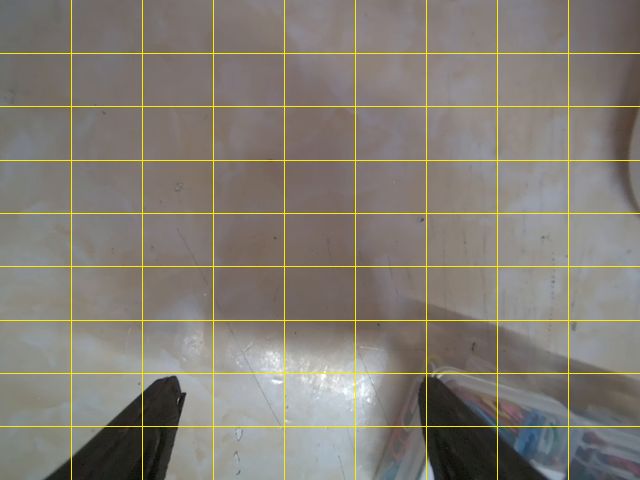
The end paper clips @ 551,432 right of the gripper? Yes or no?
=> Yes
